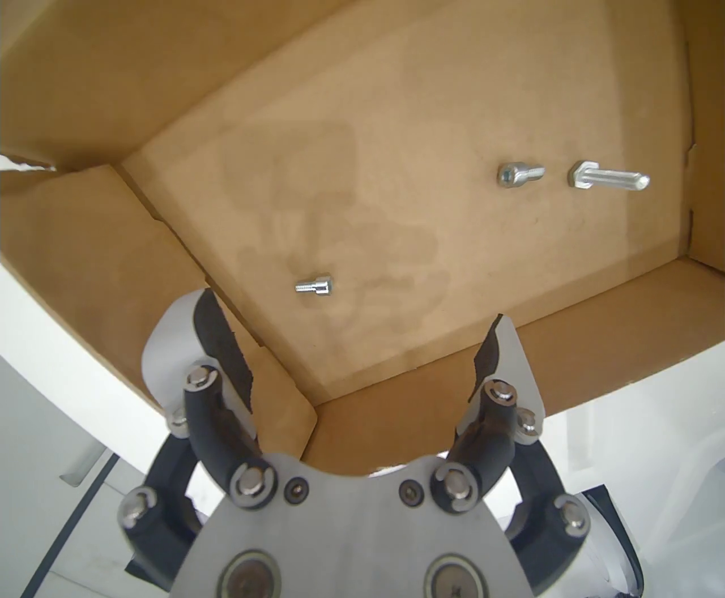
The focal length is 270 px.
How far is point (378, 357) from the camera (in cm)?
19.6
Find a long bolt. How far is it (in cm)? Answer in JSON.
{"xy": [609, 178], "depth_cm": 12.1}
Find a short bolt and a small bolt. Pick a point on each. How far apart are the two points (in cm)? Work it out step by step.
Short bolt: at (519, 174), depth ≈ 13.2 cm
Small bolt: at (316, 285), depth ≈ 16.3 cm
Offset in the image plane ≈ 11.8 cm
Depth offset = 16.3 - 13.2 = 3.1 cm
Distance = sqrt(offset in the image plane^2 + depth offset^2) = sqrt(11.8^2 + 3.1^2) = 12.2 cm
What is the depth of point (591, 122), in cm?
13.0
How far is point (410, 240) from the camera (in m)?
0.158
